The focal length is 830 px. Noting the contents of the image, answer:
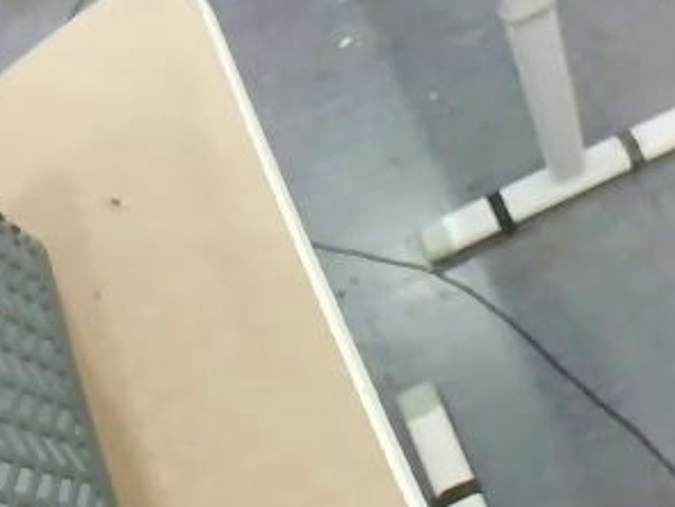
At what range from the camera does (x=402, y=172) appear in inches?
54.16

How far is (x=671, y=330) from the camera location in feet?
3.659

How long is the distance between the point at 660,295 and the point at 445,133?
1.477 ft

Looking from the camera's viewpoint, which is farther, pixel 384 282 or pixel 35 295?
pixel 384 282

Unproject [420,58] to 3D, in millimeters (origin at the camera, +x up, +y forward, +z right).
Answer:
(348, 1454, 141)

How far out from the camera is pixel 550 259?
1223mm

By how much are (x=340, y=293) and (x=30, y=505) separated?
1.068 metres

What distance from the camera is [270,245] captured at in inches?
13.55

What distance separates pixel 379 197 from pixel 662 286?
1.577 ft

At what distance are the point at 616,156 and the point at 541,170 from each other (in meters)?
0.124

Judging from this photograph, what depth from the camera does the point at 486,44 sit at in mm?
1415

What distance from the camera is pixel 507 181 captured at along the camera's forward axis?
4.257ft

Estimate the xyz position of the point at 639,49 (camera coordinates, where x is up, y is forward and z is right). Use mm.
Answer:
(352, 1303, 491)

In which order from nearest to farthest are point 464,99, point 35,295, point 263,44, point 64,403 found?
point 64,403
point 35,295
point 464,99
point 263,44

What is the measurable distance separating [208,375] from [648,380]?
3.010 ft

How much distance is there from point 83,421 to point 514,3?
69.6cm

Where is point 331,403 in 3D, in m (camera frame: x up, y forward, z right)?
(-0.055, 0.308, -0.003)

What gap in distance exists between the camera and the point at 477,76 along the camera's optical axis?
54.92 inches

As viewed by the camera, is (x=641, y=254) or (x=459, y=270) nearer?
(x=641, y=254)

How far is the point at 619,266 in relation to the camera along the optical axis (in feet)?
3.867

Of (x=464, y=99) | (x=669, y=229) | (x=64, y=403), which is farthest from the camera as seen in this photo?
(x=464, y=99)

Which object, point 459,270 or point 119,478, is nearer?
point 119,478

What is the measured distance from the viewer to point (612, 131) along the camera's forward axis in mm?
1266
